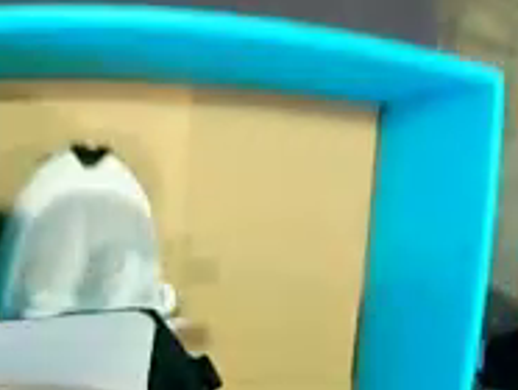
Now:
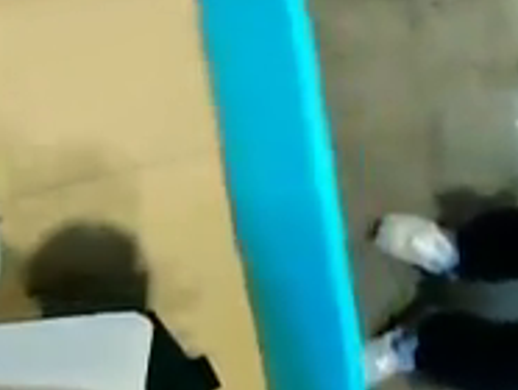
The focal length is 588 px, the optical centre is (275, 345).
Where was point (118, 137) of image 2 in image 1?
[278, 261]
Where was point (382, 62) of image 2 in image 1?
hidden
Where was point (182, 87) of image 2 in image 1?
[340, 231]
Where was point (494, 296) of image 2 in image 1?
out of view
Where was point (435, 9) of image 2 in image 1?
out of view
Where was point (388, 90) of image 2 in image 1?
hidden
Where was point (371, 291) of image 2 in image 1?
hidden
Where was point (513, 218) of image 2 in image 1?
out of view
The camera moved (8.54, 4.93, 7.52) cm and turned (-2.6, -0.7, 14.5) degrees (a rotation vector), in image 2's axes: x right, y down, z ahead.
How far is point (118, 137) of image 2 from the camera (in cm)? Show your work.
Match in image 1: (278, 261)
Lens distortion: too large to triangulate
Estimated depth ≈ 33.4 cm
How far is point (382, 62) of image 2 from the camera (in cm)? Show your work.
Match in image 1: hidden, so can't triangulate
Estimated depth ≈ 118.4 cm
